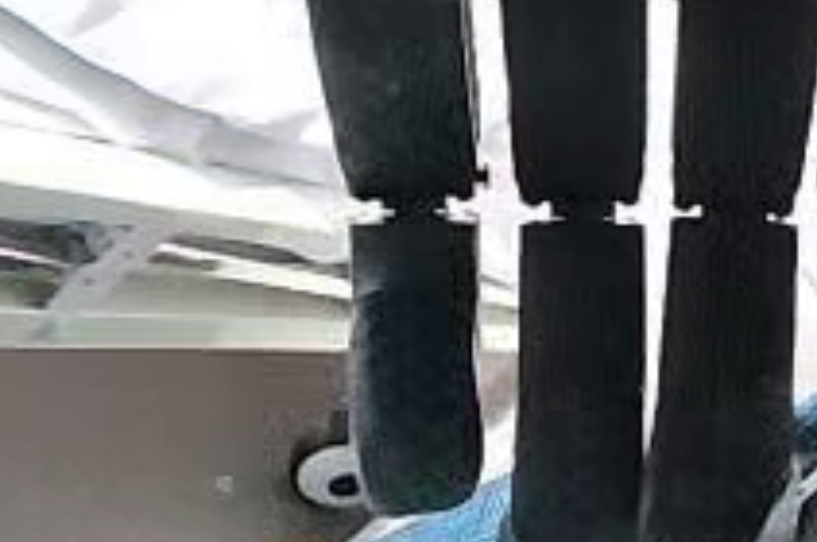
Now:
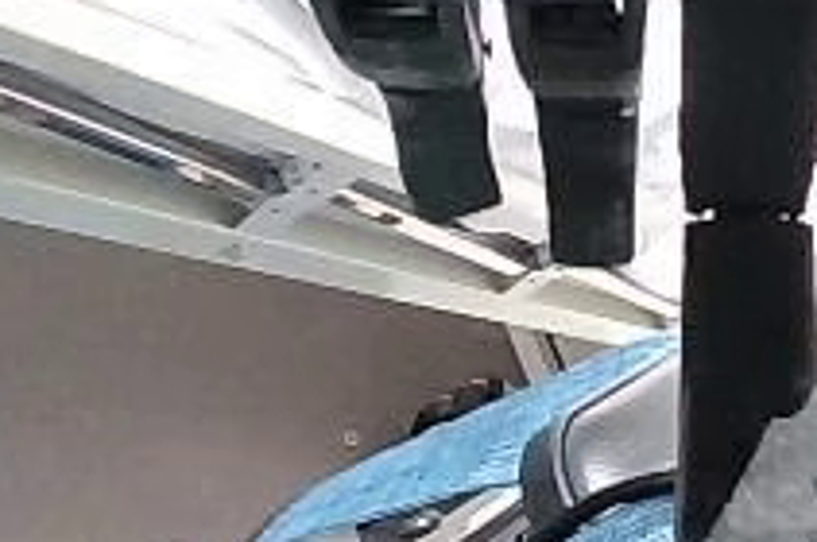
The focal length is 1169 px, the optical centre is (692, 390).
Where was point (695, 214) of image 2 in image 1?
on the gripper
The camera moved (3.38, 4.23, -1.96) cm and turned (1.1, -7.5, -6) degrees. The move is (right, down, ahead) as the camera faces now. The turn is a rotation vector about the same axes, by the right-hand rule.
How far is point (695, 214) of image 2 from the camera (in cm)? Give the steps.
Match in image 1: it moves with the camera, so can't triangulate
Estimated depth ≈ 12.8 cm
